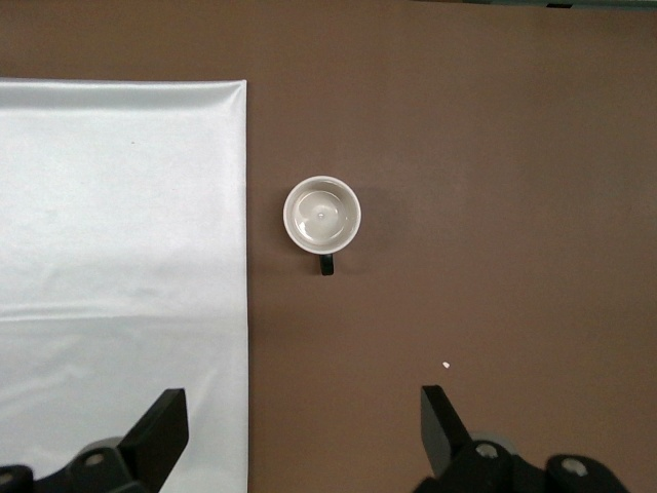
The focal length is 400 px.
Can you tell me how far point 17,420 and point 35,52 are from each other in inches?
20.31

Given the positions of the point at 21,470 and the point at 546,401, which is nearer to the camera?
the point at 21,470

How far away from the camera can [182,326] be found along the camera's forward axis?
0.567 meters

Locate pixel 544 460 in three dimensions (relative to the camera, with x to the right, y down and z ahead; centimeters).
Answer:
(33.0, 32.9, 60.8)

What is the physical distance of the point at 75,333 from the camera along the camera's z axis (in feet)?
1.840

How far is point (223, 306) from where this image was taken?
568mm

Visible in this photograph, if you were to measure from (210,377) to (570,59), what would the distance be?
697 millimetres

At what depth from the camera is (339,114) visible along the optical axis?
562mm

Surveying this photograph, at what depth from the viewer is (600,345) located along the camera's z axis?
1.970ft

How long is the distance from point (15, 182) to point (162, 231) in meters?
0.210

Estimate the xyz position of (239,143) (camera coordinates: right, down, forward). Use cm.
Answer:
(-12.8, -14.7, 55.6)

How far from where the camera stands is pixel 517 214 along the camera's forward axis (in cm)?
58.2

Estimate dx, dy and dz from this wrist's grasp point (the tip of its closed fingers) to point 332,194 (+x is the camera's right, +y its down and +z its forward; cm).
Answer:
(1.2, -13.6, 40.3)

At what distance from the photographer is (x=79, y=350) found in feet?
1.846

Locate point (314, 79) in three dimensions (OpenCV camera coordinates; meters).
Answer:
(-0.023, -0.237, 0.557)

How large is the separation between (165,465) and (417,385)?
1.687 ft

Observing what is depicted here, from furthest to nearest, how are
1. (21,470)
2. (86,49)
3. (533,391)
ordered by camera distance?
(533,391)
(86,49)
(21,470)

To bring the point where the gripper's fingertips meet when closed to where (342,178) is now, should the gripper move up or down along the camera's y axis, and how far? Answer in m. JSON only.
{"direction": "up", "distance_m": 0.160}

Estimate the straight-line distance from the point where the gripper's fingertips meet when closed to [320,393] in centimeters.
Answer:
45.1

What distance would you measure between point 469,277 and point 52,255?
1.958 ft

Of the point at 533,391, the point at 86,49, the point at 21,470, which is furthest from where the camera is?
the point at 533,391

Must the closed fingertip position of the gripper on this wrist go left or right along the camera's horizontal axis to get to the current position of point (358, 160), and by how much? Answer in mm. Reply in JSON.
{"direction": "right", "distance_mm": 51}

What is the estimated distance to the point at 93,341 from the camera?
0.563 metres

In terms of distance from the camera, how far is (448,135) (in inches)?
22.45

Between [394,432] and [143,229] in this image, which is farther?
[394,432]

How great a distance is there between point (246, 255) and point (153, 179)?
0.549ft
